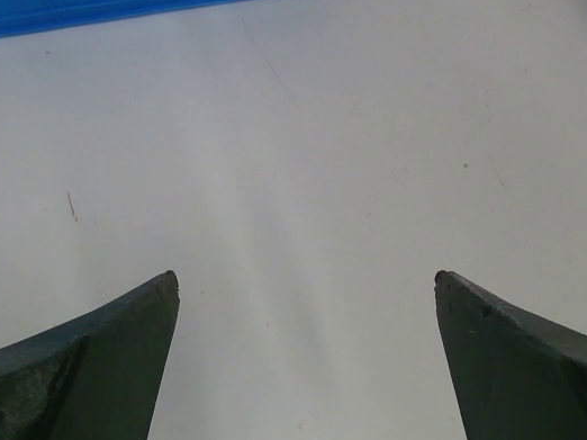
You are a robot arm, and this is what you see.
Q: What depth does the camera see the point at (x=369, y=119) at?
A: Around 40.1 cm.
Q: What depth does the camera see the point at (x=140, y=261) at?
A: Around 34.5 cm.
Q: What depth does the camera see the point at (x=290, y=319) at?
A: Around 34.1 cm.
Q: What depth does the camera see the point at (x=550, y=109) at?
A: Around 42.4 cm.
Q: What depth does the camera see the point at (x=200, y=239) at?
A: Around 35.4 cm.
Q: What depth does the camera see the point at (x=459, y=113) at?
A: Around 41.2 cm.
